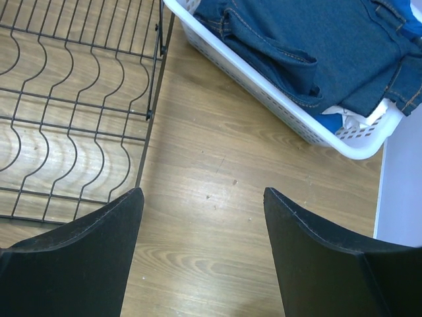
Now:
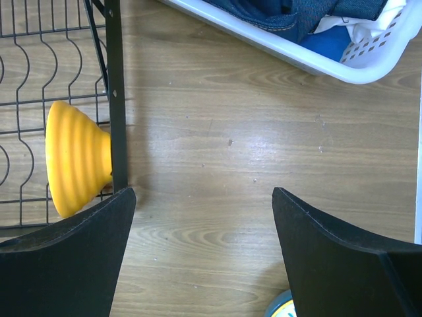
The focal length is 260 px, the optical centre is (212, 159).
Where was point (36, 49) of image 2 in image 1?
[79, 58]
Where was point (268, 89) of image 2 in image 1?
[273, 146]
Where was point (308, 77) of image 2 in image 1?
[304, 144]
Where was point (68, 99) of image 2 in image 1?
[101, 108]
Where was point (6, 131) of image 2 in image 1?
[22, 119]
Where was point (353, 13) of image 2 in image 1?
[353, 108]
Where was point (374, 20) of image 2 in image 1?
[366, 117]
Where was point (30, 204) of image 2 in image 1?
[24, 198]
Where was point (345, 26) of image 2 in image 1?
[341, 115]
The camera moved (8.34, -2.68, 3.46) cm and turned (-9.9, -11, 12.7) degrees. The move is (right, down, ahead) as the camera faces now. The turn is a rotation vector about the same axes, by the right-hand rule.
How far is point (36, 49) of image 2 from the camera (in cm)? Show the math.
Same point in image 1: (79, 58)
Lens distortion: small
Without the rotation = (79, 58) rotated by (9.9, 11, -12.7) degrees = (107, 41)
Parallax in x = 107 − 36 = 71 px
Pixels from centre = 107 − 212 = -105 px
Depth = (focal length × move right − pixels from centre × move ahead) / parallax = (260 × 8.34 − (-105) × 3.46) / 71 = (2168.4 − (-363.3)) / 71 = 2531.7 / 71 = 35.7 cm
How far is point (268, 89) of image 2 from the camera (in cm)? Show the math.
Same point in image 1: (273, 146)
Lens distortion: small
Without the rotation = (273, 146) rotated by (9.9, 11, -12.7) degrees = (321, 77)
Parallax in x = 321 − 268 = 53 px
Pixels from centre = 321 − 212 = 109 px
Depth = (focal length × move right − pixels from centre × move ahead) / parallax = (260 × 8.34 − 109 × 3.46) / 53 = (2168.4 − 377.14) / 53 = 1791.26 / 53 = 33.8 cm
